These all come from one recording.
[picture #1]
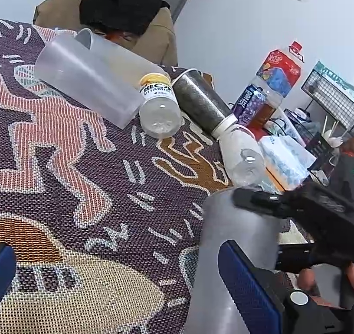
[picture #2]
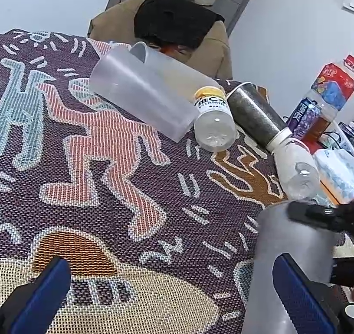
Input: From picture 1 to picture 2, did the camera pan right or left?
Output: left
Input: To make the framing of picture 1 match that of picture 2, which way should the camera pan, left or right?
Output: left
